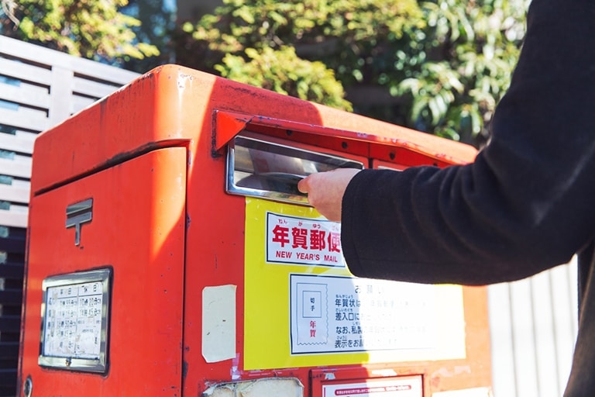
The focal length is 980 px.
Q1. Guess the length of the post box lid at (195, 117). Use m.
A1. 0.69 metres

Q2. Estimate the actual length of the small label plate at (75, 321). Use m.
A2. 0.16 metres

